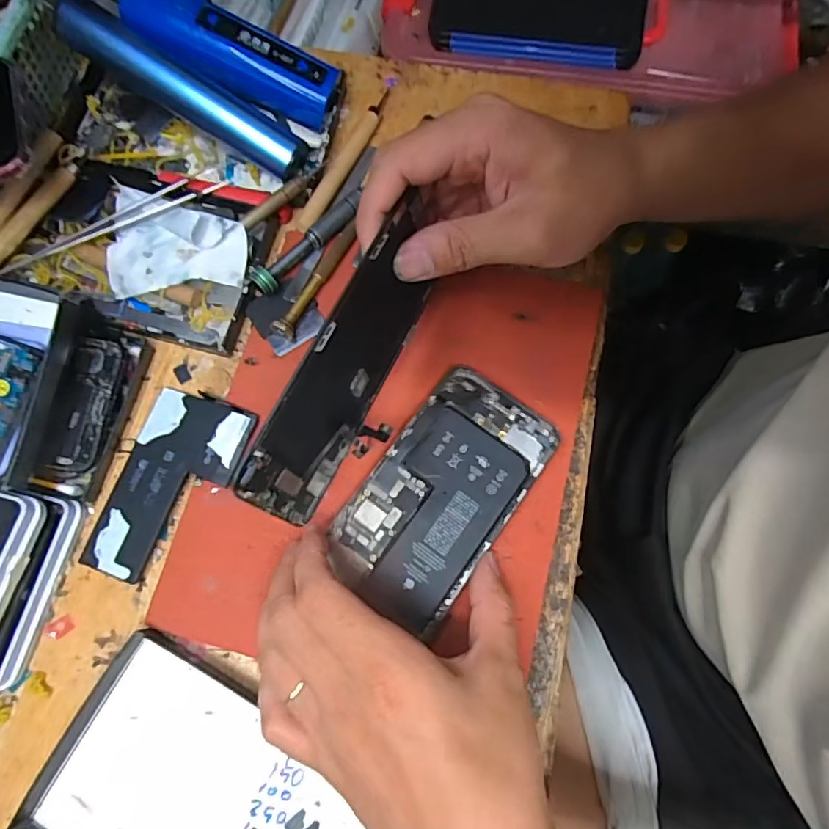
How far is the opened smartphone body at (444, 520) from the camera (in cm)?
29.4
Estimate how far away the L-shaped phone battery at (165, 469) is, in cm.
29.8
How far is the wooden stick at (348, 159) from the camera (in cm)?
35.8
